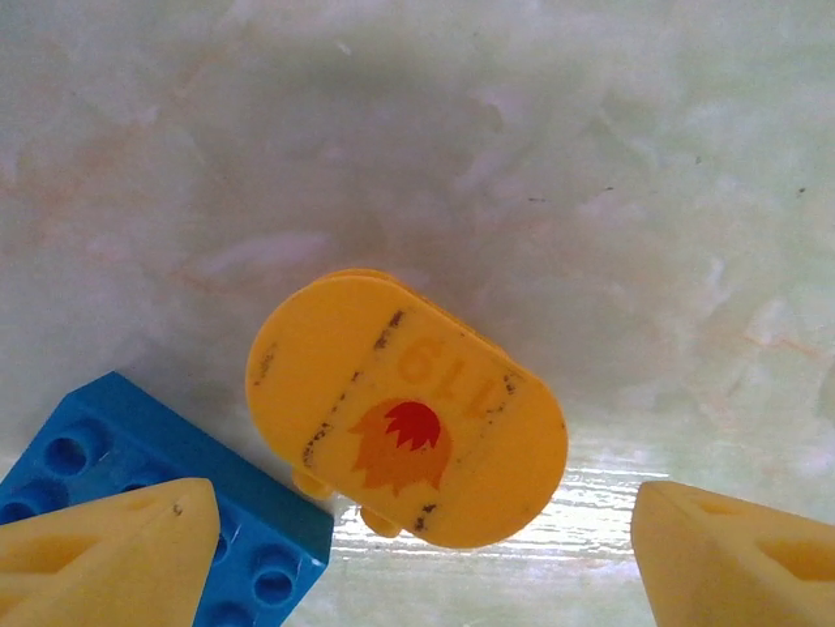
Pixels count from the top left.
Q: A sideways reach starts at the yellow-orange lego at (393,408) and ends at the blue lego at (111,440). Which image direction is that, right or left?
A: left
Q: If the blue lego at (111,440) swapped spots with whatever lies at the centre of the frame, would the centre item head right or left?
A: left
